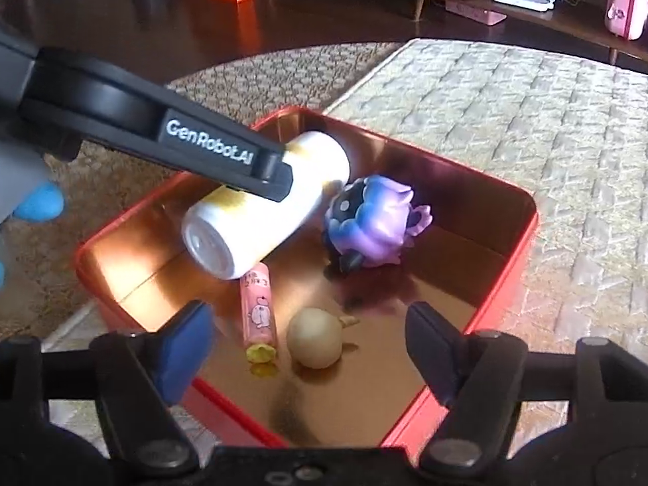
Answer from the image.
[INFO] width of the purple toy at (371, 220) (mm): 59
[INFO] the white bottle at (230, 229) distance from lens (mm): 243
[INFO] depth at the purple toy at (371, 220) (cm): 25.8
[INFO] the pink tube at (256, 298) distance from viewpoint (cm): 25.6
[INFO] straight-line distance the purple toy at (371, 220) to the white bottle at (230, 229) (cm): 7.3
